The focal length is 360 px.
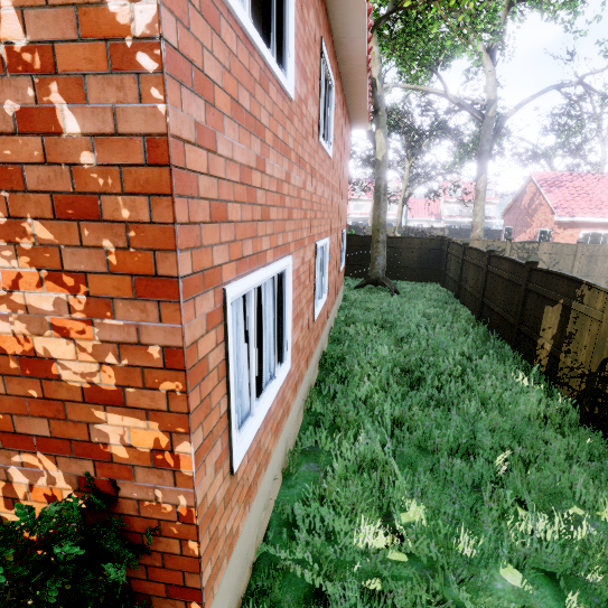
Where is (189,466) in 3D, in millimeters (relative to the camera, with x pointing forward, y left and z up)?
(2043, 645, -926)

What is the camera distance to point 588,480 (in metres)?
4.42

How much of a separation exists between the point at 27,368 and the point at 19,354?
3.6 inches

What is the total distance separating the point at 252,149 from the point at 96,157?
1.24 metres

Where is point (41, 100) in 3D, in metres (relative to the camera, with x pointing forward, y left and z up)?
(1.70, 1.18, 0.92)

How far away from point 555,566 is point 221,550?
129 inches

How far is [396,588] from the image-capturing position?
322 centimetres

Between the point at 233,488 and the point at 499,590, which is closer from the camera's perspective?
the point at 233,488

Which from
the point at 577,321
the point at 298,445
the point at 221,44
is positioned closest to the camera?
the point at 221,44

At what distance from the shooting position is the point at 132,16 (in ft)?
5.06

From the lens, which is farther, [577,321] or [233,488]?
[577,321]

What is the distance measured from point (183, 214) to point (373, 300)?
12856 millimetres

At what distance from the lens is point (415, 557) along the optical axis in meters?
3.53

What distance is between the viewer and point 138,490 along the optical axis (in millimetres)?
2152

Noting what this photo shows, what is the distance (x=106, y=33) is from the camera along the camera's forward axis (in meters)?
1.58

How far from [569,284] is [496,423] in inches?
126

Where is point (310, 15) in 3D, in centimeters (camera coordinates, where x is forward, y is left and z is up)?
(457, -10, 359)

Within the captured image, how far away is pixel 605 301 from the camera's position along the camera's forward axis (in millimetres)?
5556

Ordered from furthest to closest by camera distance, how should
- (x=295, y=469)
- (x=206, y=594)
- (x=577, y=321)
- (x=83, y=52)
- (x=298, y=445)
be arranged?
(x=577, y=321), (x=298, y=445), (x=295, y=469), (x=206, y=594), (x=83, y=52)

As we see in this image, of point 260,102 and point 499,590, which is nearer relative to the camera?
point 260,102

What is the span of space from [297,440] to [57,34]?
4901 mm

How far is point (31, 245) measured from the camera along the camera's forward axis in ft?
6.18

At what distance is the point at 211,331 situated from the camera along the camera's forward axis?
2161mm
